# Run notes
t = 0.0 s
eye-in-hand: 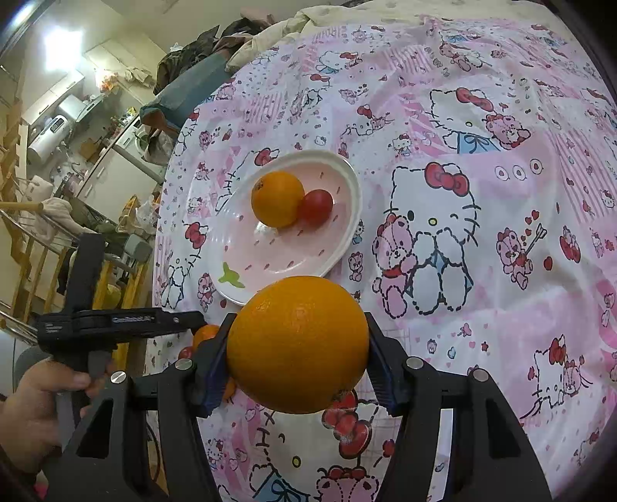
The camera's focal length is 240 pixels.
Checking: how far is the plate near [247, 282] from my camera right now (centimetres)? 25.6 centimetres
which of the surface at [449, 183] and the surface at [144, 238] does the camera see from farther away The surface at [144, 238]
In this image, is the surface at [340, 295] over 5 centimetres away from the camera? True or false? True
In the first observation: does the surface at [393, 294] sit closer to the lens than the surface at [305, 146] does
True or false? True
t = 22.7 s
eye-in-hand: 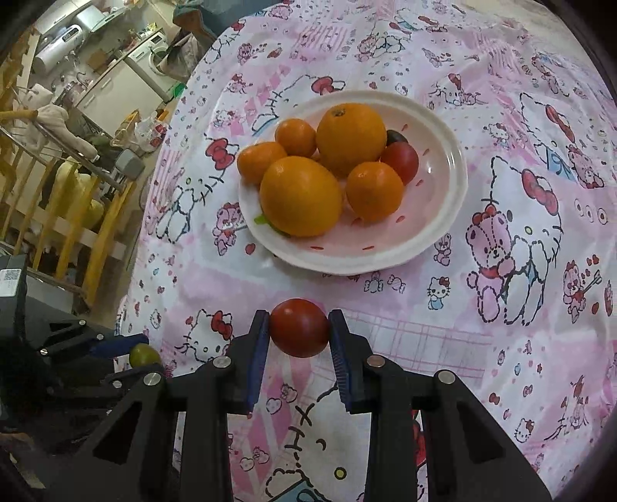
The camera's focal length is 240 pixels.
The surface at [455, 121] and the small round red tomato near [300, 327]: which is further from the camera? The surface at [455, 121]
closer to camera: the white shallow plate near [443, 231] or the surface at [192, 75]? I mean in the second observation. The white shallow plate near [443, 231]
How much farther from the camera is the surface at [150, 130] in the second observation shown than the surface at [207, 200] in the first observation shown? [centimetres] 102.8 centimetres
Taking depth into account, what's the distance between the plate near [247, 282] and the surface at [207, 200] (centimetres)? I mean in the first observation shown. 18.2 centimetres
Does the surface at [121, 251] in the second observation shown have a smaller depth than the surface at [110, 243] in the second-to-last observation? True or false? True
